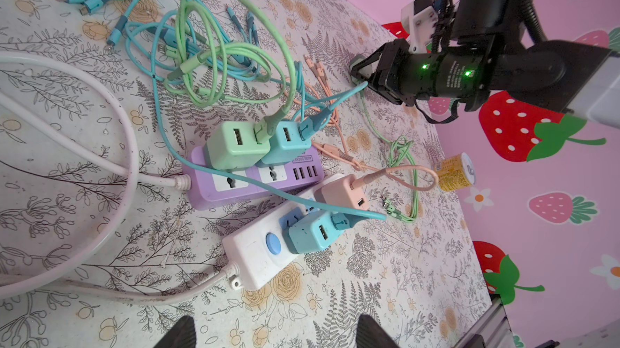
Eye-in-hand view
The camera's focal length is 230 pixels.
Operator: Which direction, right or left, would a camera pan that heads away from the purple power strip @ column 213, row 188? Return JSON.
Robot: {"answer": "right"}
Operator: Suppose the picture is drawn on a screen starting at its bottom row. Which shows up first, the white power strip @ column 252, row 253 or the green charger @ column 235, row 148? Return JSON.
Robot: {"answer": "the white power strip"}
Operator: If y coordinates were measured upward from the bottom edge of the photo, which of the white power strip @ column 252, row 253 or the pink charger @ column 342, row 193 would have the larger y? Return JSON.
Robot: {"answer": "the pink charger"}
